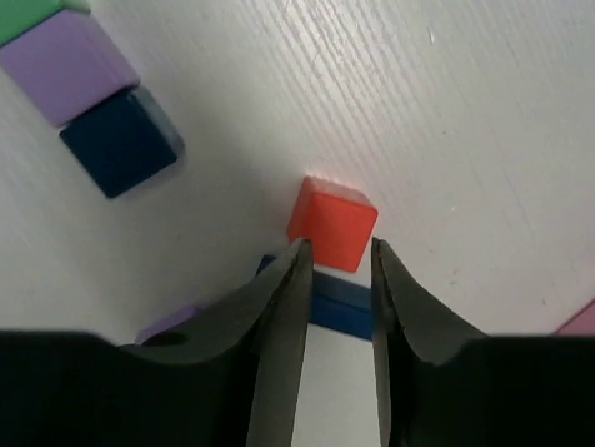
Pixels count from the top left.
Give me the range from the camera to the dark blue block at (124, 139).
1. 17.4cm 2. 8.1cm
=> 1
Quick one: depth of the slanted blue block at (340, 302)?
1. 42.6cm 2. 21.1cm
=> 2
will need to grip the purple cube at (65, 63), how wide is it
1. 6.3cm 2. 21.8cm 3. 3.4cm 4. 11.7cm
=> 3
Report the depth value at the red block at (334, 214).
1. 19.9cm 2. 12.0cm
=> 1
